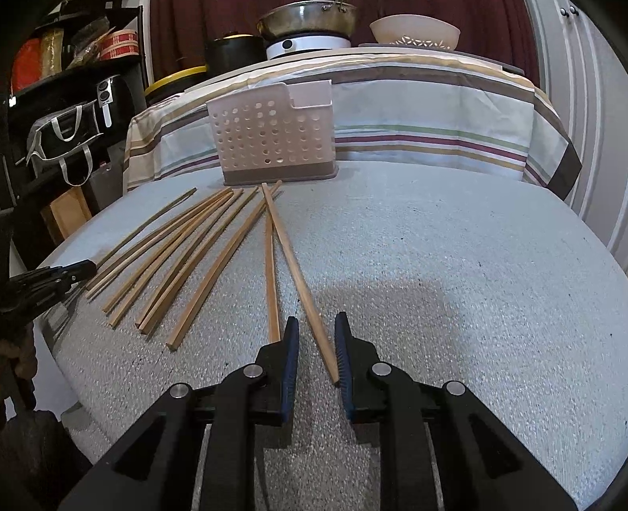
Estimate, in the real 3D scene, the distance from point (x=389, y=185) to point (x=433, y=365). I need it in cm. 23.5 cm or so.
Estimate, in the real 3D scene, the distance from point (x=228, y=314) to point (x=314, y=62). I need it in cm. 51.1 cm or so.
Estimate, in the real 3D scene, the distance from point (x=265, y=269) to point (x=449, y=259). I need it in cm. 13.6 cm or so.
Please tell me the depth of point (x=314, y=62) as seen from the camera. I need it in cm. The depth is 39.4 cm.
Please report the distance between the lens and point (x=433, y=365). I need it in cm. Maybe 9.9 cm.
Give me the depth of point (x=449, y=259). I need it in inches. Point (x=449, y=259) sits about 6.3 in away.
